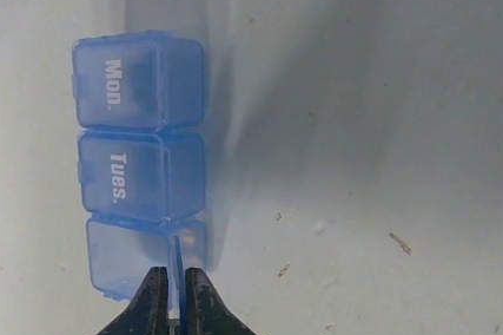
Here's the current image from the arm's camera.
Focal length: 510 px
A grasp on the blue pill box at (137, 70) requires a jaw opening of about three centimetres.
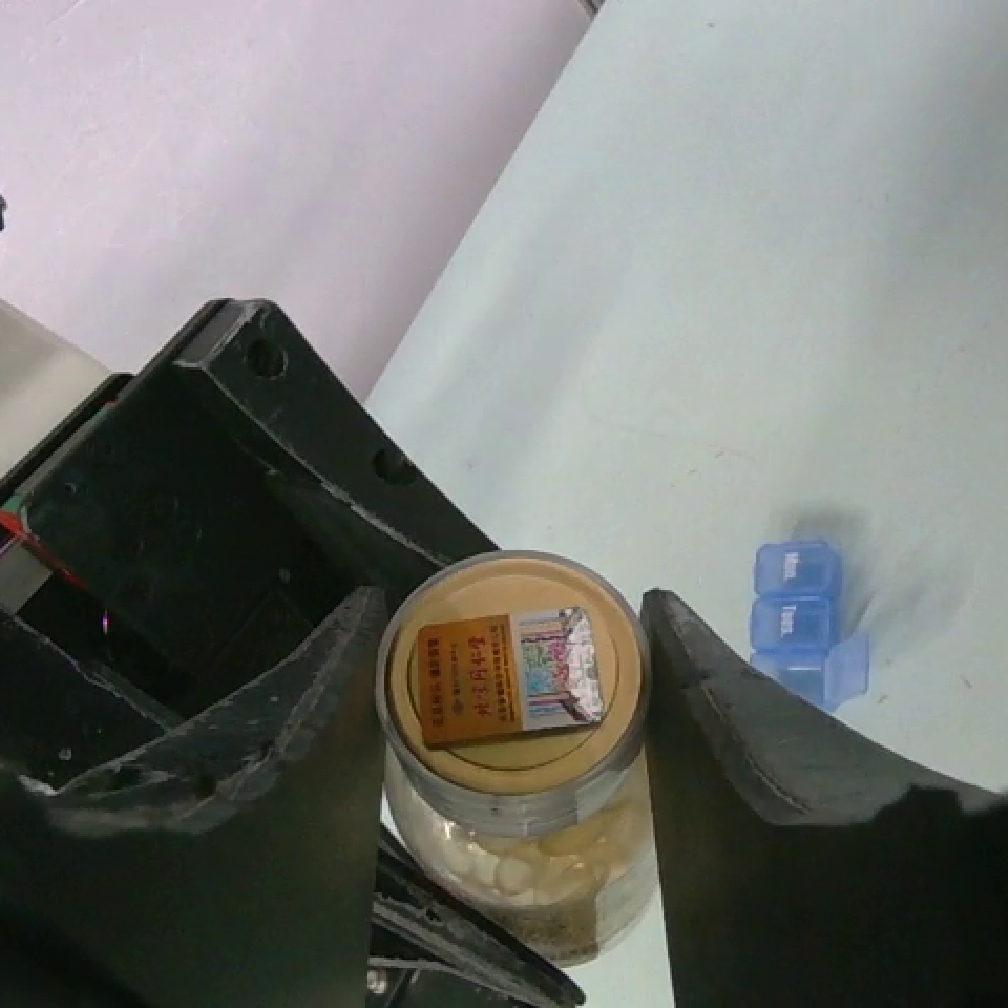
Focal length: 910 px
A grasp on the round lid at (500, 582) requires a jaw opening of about three centimetres.
